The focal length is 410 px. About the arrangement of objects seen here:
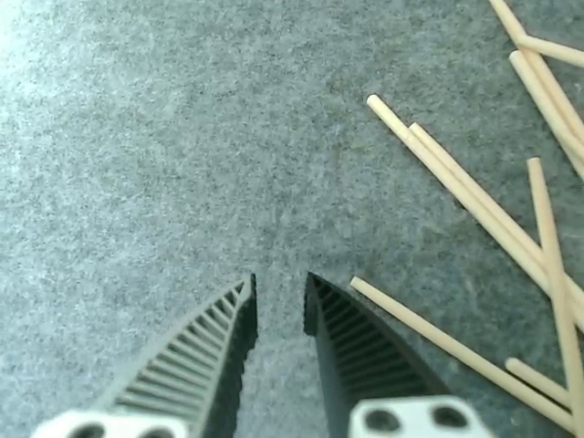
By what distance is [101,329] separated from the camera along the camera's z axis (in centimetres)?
18.6

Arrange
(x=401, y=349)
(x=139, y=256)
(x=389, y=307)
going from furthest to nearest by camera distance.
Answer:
1. (x=139, y=256)
2. (x=389, y=307)
3. (x=401, y=349)

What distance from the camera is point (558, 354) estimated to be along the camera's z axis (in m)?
0.161

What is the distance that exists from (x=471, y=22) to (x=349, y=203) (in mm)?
104

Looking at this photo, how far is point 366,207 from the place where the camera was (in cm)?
18.2

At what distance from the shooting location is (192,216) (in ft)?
0.628

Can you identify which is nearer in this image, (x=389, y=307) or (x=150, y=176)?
(x=389, y=307)

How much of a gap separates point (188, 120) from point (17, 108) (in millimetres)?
94

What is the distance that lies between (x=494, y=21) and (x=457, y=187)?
8.4cm

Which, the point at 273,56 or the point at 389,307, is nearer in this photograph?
the point at 389,307

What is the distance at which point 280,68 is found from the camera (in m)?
0.200

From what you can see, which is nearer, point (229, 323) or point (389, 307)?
point (229, 323)

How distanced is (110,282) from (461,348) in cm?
15.3

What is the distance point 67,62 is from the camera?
21.7 cm

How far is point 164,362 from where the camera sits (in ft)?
0.302

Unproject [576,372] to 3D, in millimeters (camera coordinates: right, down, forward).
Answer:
(109, 58, 156)

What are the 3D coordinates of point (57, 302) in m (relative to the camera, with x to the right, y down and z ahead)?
(-0.107, 0.039, 0.191)

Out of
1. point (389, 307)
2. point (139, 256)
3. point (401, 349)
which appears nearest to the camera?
point (401, 349)

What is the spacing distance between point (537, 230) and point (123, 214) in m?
0.183

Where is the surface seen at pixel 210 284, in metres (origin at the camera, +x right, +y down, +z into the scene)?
(-0.036, 0.029, 0.184)

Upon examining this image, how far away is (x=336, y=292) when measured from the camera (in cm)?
12.3

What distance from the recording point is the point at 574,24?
18.7 centimetres

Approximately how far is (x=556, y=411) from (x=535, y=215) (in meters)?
0.076
